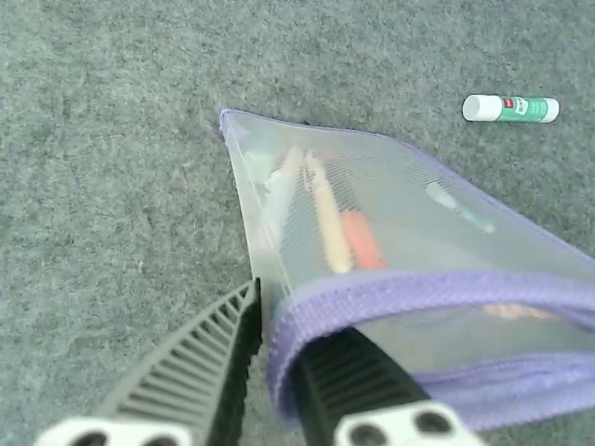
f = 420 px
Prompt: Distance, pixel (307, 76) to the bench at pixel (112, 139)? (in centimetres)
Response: 13.8

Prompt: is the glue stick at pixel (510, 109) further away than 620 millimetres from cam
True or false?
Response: False.

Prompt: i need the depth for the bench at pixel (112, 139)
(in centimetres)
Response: 25.6

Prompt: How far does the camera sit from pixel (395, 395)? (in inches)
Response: 3.4

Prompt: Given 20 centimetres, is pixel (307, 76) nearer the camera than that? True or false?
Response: False.

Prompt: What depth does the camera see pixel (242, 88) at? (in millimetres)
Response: 284

